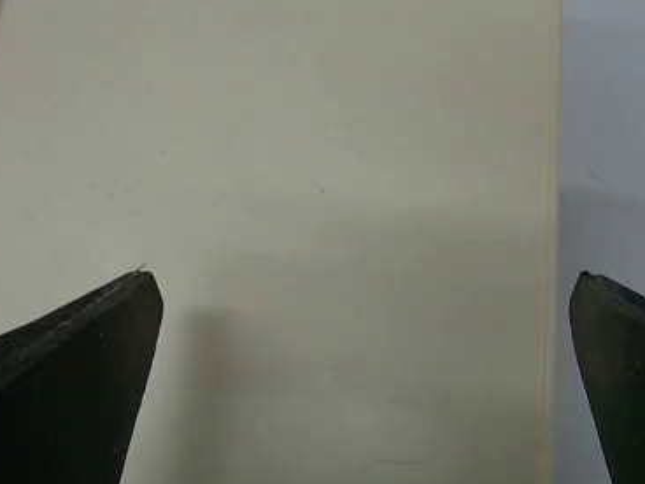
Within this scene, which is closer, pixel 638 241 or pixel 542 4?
pixel 542 4

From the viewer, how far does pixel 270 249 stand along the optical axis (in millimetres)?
176

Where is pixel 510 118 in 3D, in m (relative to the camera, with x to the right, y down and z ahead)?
(0.050, -0.033, 0.178)

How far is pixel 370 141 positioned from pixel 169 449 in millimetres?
90

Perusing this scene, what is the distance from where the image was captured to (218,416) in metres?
0.168

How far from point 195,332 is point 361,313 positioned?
0.135 ft

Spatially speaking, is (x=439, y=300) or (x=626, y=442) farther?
(x=439, y=300)

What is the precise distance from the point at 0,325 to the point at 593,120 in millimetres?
365

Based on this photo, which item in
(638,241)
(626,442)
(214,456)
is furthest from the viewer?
(638,241)

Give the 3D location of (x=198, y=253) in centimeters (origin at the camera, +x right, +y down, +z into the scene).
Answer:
(-3.1, 0.3, 17.7)

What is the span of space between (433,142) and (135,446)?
0.104m

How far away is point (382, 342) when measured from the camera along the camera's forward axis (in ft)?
0.554

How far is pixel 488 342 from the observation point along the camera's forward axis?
167 mm

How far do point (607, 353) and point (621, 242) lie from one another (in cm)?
31.0

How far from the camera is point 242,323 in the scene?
172 millimetres

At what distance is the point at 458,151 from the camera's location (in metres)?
0.178

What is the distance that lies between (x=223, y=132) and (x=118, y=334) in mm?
72

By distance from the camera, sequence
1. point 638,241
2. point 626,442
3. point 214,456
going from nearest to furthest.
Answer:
point 626,442 < point 214,456 < point 638,241

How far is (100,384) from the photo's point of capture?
0.122m

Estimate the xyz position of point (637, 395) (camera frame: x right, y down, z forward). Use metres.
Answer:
(0.051, 0.025, 0.110)

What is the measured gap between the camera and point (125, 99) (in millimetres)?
187

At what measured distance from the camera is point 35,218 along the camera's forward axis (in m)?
0.182
